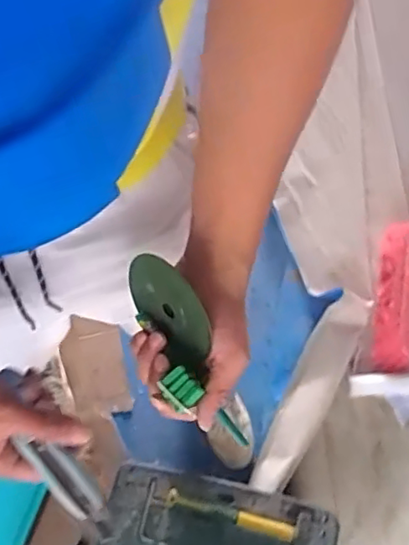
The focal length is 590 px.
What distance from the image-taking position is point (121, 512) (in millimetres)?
1119

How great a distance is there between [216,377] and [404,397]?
94.3 centimetres

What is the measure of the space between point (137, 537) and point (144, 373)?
0.722m

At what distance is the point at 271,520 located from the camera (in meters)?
1.067

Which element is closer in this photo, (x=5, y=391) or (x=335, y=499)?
(x=5, y=391)

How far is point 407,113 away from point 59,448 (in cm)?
144.5

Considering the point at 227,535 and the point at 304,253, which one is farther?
the point at 304,253

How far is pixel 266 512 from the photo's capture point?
1083mm

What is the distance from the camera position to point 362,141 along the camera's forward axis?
61.49 inches

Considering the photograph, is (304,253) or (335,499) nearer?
(335,499)

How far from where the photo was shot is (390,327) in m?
1.334

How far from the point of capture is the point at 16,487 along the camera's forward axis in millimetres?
1111

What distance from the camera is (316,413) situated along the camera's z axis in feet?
4.180

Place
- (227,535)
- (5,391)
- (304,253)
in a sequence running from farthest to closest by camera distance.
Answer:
(304,253) → (227,535) → (5,391)

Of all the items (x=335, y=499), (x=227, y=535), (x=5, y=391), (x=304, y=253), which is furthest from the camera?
(x=304, y=253)

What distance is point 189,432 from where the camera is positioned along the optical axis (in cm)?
130.4

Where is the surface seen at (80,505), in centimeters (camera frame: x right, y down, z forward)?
(-9.7, 18.2, 44.1)

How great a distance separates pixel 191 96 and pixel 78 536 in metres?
1.002

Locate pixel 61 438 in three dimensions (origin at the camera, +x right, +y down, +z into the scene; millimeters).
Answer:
(-107, 124, 426)

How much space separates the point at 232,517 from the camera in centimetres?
108.5

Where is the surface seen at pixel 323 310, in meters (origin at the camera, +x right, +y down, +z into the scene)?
(0.278, 0.092, 1.390)

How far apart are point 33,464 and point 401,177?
133.0 centimetres

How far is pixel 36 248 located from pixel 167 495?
2.500ft
